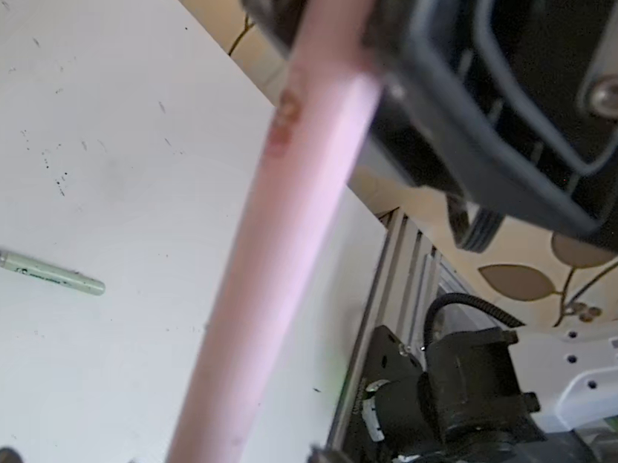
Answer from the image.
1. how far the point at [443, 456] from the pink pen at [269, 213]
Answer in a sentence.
Taking depth into account, the point at [443, 456] and the pink pen at [269, 213] are 46.3 centimetres apart.
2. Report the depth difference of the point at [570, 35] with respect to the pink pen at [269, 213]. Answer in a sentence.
Behind the pink pen at [269, 213], at a greater camera distance, sits the point at [570, 35], by 3.6 centimetres.
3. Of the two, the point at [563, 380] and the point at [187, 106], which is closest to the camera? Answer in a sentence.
When the point at [563, 380] and the point at [187, 106] are compared by distance to the camera, the closer is the point at [563, 380].
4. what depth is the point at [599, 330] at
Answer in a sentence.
The range from the camera to the point at [599, 330] is 43.2 centimetres.
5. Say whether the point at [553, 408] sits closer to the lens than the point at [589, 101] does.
No.
